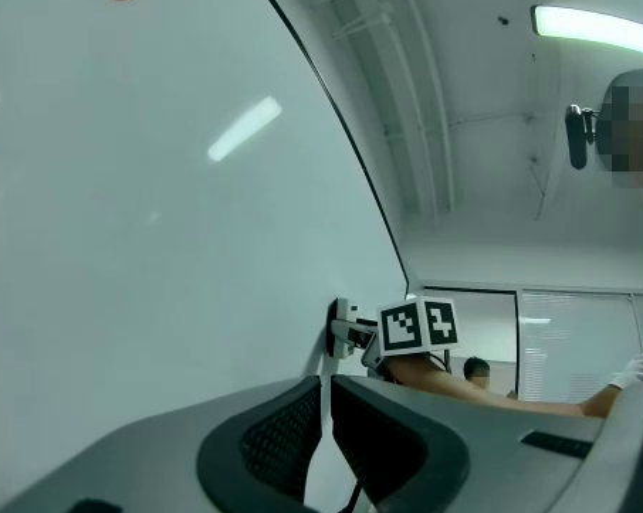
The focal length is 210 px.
Q: Which is the more faraway one, the spot at pixel (304, 125) or the spot at pixel (379, 135)?
A: the spot at pixel (379, 135)
Q: Say the depth of the spot at pixel (300, 291). Report lengths in mm. Write numbers in words.
A: three hundred twenty-one millimetres
Q: What is the true 3D distance from the spot at pixel (379, 135) to the spot at pixel (427, 216), in mm? Write numbers in words.
A: one thousand one hundred fifty-nine millimetres
